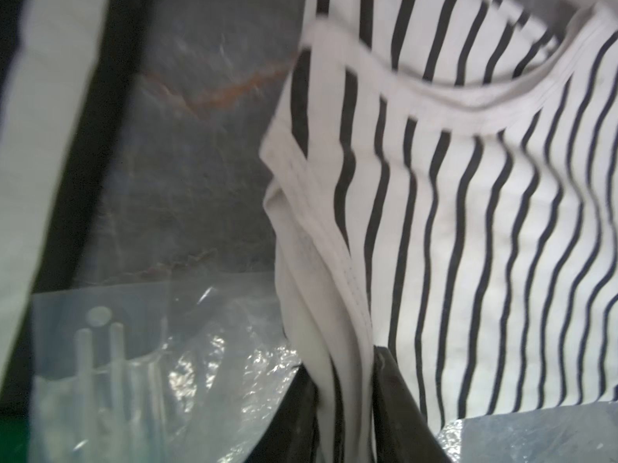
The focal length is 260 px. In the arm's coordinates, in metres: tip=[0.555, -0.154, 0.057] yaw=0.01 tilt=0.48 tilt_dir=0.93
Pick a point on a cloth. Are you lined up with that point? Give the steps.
Cloth: at (478, 202)
Going straight down, the gripper lands at: (346, 371)
Offset right in the picture ≈ 0.082 m
Offset up in the picture ≈ 0.056 m
Picture right, in the arm's axes = (cos(yaw), sin(yaw)) = (cos(0.01), sin(0.01)) = (1.000, 0.010)
Picture up, in the arm's axes = (-sin(yaw), cos(yaw)) = (-0.010, 1.000)
Move = offset right × picture right + offset up × picture up = 0.082 × (1.000, 0.010) + 0.056 × (-0.010, 1.000) = (0.081, 0.057) m
Goal = tip + move = (0.555, -0.154) + (0.081, 0.057) = (0.636, -0.097) m
Distance to move = √(0.081² + 0.057²) = 0.099 m
Lined up (within 0.02 m)? 0.099 ≥ 0.02, so no
